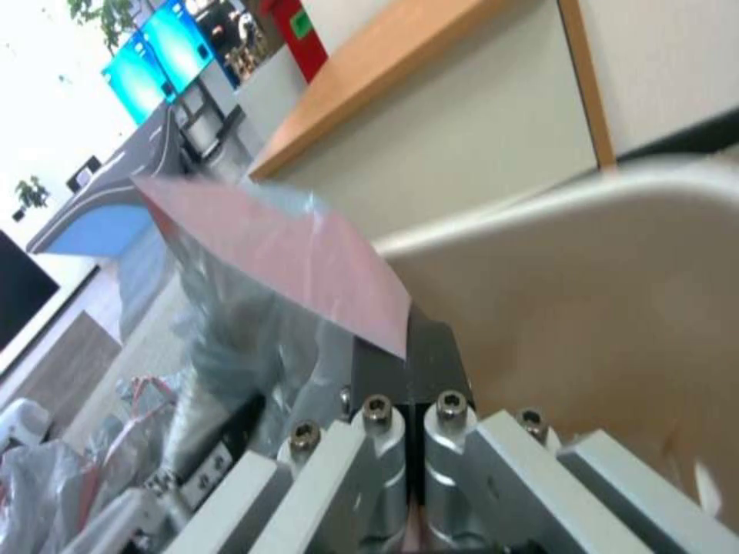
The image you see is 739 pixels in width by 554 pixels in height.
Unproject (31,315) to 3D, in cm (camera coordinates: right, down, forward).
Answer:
(-348.3, 28.8, 379.7)

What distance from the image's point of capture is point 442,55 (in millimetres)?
360

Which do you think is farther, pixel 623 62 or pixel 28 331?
pixel 28 331

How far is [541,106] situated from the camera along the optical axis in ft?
1.206

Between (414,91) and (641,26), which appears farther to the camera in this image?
(641,26)

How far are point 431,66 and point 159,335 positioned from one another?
6.540 feet

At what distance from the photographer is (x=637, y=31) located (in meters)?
0.610

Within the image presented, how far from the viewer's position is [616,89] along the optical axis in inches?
25.79

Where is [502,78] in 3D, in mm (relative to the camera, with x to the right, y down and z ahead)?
(128, -146, 362)

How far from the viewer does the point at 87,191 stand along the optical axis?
4029 millimetres

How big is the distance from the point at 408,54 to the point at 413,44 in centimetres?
1.9

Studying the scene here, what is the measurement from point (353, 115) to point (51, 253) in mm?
4927

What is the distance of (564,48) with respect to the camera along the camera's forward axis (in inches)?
13.10

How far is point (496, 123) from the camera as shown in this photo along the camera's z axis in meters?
0.389

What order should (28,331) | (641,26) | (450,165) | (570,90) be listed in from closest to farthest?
(570,90), (450,165), (641,26), (28,331)

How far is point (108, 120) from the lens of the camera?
4262 millimetres

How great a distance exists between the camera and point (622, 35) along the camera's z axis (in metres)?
0.616

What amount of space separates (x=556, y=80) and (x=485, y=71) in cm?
6.6

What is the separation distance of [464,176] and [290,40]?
0.672m

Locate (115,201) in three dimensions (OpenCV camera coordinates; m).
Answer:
(-2.880, -0.656, 4.184)

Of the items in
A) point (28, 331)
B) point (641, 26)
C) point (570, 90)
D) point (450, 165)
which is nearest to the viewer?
point (570, 90)

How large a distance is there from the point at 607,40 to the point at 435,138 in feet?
1.408
